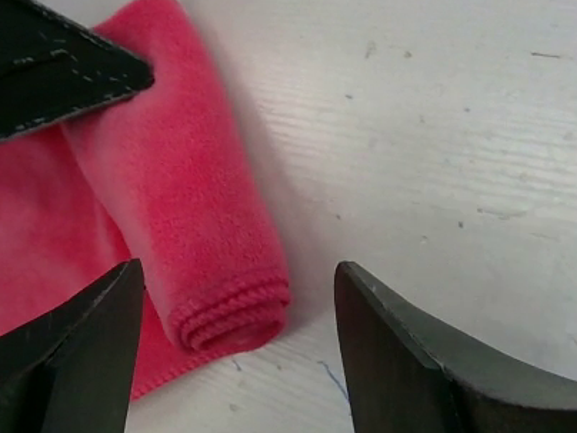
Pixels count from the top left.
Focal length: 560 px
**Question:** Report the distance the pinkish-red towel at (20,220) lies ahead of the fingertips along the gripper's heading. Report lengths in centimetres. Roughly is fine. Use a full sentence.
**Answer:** Depth-wise, along the approach, the pinkish-red towel at (20,220) lies in front of the fingers by 9 centimetres.

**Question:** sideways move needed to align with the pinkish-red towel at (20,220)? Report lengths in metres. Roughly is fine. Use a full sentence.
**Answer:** The side-to-side move that centers the gripper on the pinkish-red towel at (20,220) is 0.11 metres to the left.

